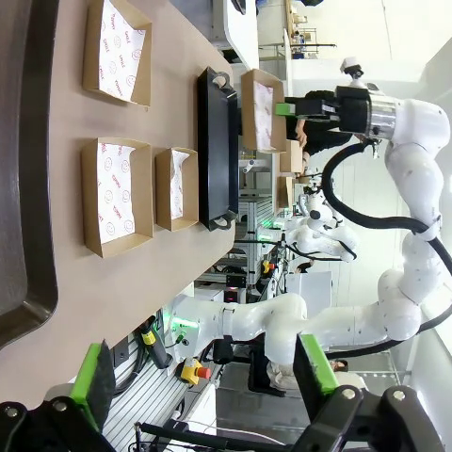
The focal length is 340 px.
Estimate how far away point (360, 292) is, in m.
4.365
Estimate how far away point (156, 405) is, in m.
0.902
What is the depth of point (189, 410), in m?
1.095
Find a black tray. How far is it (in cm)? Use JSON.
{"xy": [225, 176], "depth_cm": 95.8}
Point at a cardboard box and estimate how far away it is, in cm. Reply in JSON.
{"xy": [134, 16], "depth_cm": 43.4}
